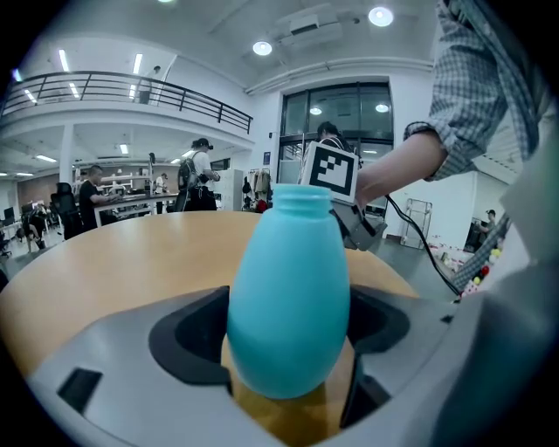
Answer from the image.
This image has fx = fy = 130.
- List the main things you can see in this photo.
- Bottle, table, gripper, people, railing, ceiling lights
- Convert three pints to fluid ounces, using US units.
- Three US pints equal 48 US fluid ounces.
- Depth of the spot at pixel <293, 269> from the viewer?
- 6.0 cm
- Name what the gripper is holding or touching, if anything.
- A light blue bottle
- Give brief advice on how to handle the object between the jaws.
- Grip gently around the middle, keep upright
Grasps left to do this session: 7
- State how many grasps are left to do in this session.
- There are 7 grasps left to do in this session.
